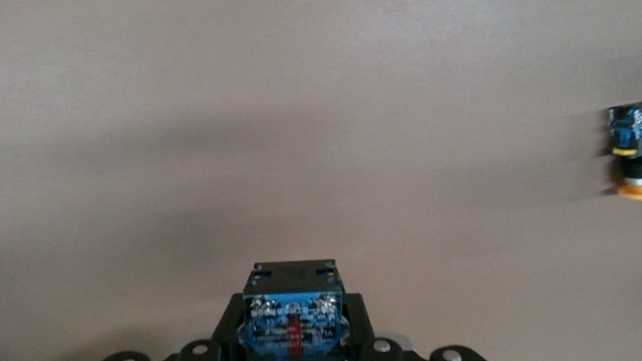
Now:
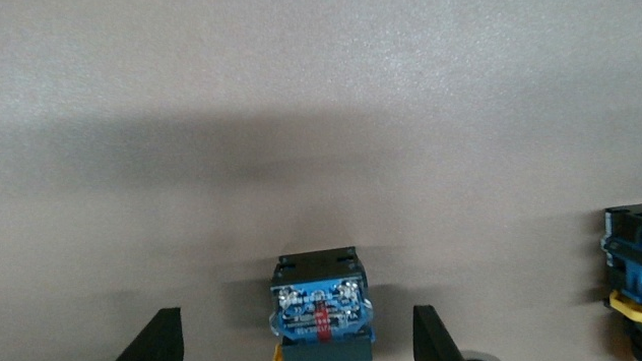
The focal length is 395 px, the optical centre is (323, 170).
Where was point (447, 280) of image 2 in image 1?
[534, 148]
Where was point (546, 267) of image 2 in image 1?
[581, 139]
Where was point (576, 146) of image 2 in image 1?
[595, 78]
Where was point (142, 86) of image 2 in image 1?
[391, 60]
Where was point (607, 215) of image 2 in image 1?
[611, 110]
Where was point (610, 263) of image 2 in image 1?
[612, 134]
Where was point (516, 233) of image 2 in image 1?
[567, 122]
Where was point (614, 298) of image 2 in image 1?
[614, 149]
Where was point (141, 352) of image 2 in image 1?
on the gripper
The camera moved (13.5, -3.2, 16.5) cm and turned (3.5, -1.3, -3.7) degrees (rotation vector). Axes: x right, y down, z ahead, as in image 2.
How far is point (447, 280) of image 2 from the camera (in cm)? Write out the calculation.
In image 1: (534, 148)
Lens distortion: small
With the camera's turn undone = (534, 148) rotated by (-3.5, 1.3, 3.7) degrees = (546, 186)
Shift in x = 546 − 447 = 99 px
Pixels from centre = 546 − 323 = 223 px
Depth = (focal length × move right − pixels from centre × move ahead) / shift = (395 × 13.5 − 223 × 16.5) / 99 = (5332.5 − 3679.5) / 99 = 1653 / 99 = 16.7 cm
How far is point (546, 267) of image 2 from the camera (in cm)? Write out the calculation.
In image 1: (581, 139)
Lens distortion: small
With the camera's turn undone = (581, 139) rotated by (-3.5, 1.3, 3.7) degrees = (594, 180)
Shift in y = 180 − 267 = -87 px
Pixels from centre = 180 − 170 = 10 px
Depth = (focal length × move down − pixels from centre × move ahead) / shift = (395 × (-3.2) − 10 × 16.5) / (-87) = (-1264 − 165) / (-87) = -1429 / (-87) = 16.4 cm
